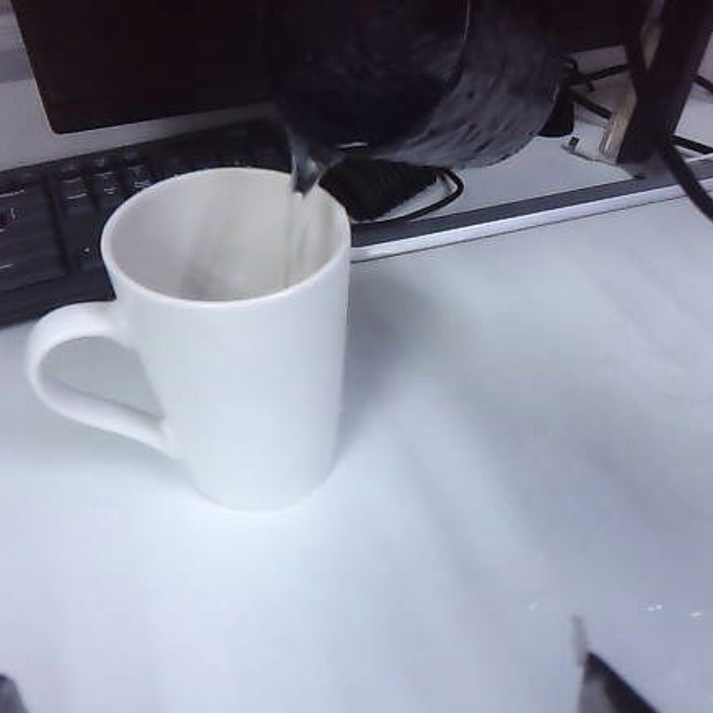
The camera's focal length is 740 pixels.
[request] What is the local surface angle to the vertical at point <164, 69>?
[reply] Approximately 2°.
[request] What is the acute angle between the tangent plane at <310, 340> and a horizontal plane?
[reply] Approximately 87°.
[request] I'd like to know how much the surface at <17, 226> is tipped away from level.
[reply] Approximately 3°.
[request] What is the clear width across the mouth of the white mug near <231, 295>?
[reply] Approximately 3.0 inches.
